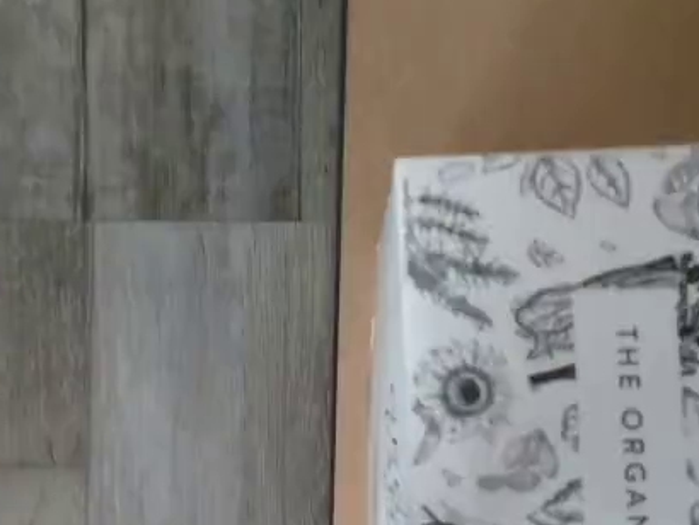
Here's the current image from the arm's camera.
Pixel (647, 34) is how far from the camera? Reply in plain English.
About 33.6 cm.

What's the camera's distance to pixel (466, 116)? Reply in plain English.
Looks like 33.5 cm.

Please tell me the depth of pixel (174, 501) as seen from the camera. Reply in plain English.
The camera is 40.0 cm from pixel (174, 501).

